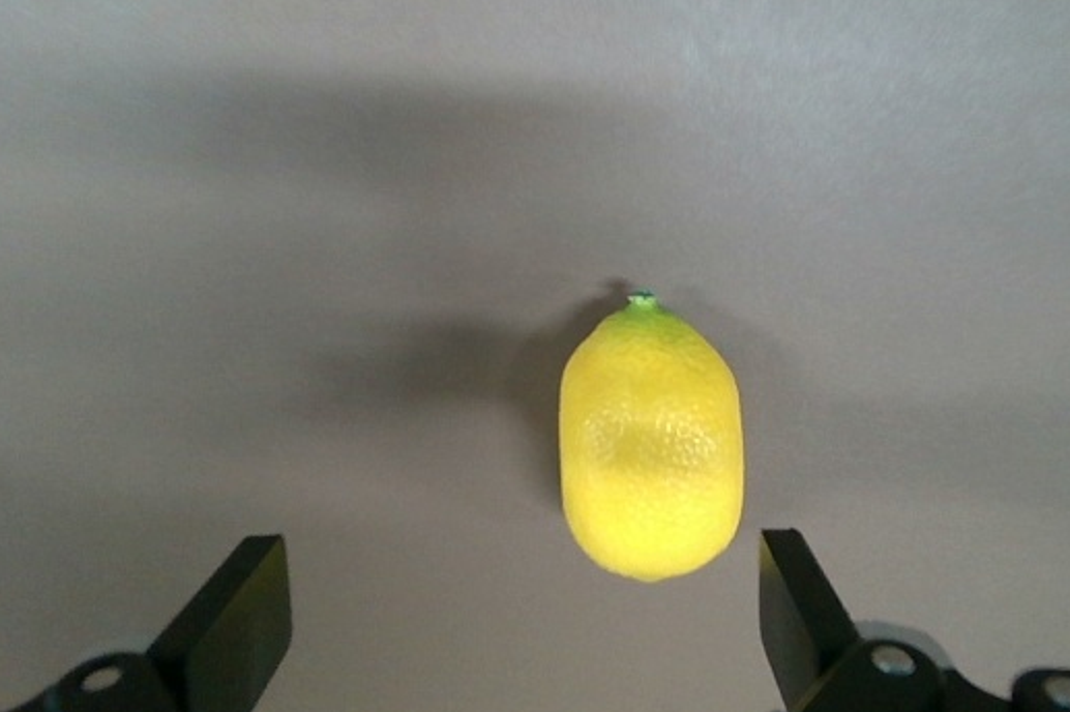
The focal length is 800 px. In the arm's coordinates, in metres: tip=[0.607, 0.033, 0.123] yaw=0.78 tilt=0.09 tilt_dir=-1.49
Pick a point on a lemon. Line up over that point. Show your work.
Lemon: at (648, 396)
Spot straight below the gripper: (555, 396)
Gap right in the image ~ 0.028 m
Gap up in the image ~ 0.004 m
Image right, in the arm's axes = (cos(yaw), sin(yaw)) = (cos(0.78), sin(0.78)) = (0.711, 0.703)
Image up, in the arm's axes = (-sin(yaw), cos(yaw)) = (-0.703, 0.711)
Move = gap right * image right + gap up * image up = 0.028 * (0.711, 0.703) + 0.004 * (-0.703, 0.711) = (0.017, 0.023) m
Goal = tip + move = (0.607, 0.033) + (0.017, 0.023) = (0.624, 0.056) m
Distance to move = sqrt(0.017**2 + 0.023**2) = 0.029 m
Lined up already (within 0.02 m)? 0.029 >= 0.02, so no
